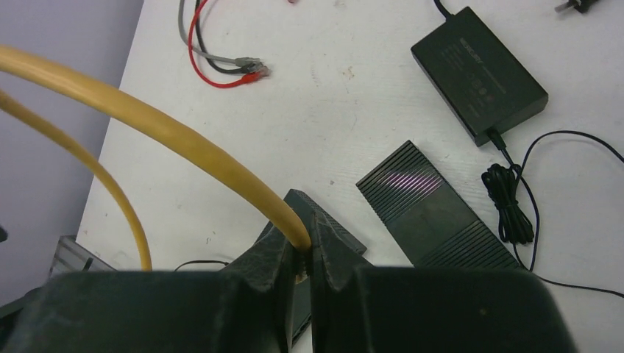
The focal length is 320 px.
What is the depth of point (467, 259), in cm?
24.6
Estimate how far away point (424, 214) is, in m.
0.269
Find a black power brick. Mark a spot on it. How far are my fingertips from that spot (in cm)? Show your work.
Where the fingertips would meet: at (303, 215), depth ≈ 14.9 cm
Black power brick: at (494, 95), depth ≈ 24.9 cm
Ahead = object depth - fingertip depth = 24.9 - 14.9 = 10.0 cm
Right of the fingertips ≈ 14.9 cm
Down from the fingertips ≈ -8.1 cm
Total distance = √(ahead² + right² + down²) = √(10.0² + 14.9² + (-8.1)²) = 19.7 cm
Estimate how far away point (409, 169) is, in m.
0.283
